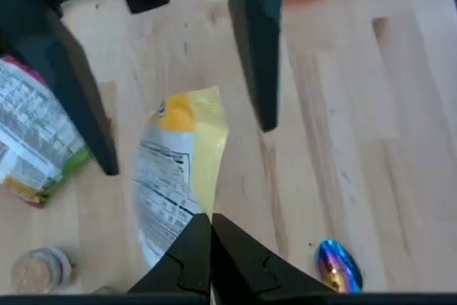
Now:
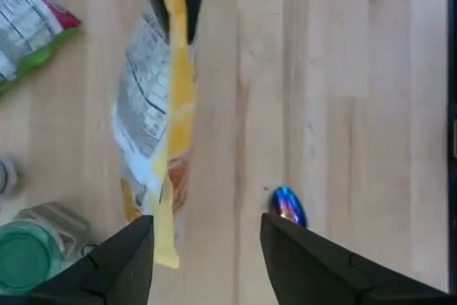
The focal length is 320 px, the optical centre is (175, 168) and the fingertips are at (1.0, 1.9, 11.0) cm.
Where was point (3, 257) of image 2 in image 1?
out of view
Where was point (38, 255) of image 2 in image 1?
out of view
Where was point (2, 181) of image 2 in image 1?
[58, 274]
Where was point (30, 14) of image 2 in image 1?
[68, 124]
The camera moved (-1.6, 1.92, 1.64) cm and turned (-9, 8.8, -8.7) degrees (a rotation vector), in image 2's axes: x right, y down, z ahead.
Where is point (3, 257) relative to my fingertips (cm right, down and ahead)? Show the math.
In image 1: out of view, so can't triangulate
Depth by eye ≈ 17.3 cm
Right of the camera = (x - centre x) * depth / focal length = (3 - 175) * 17.3 / 320 = -9.3 cm
Down from the camera = (y - centre y) * depth / focal length = (257 - 168) * 17.3 / 320 = 4.8 cm
From the fingertips = (right, down, depth) - fingertips = (-9.3, 4.8, 17.3) - (1.0, 1.9, 11.0) = (-10.3, 2.9, 6.3) cm
Between the fingers? no
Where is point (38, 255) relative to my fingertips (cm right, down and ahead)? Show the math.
In image 1: out of view, so can't triangulate
Depth by eye ≈ 17.6 cm
Right of the camera = (x - centre x) * depth / focal length = (38 - 175) * 17.6 / 320 = -7.5 cm
Down from the camera = (y - centre y) * depth / focal length = (255 - 168) * 17.6 / 320 = 4.8 cm
From the fingertips = (right, down, depth) - fingertips = (-7.5, 4.8, 17.6) - (1.0, 1.9, 11.0) = (-8.5, 2.9, 6.6) cm
Between the fingers? no
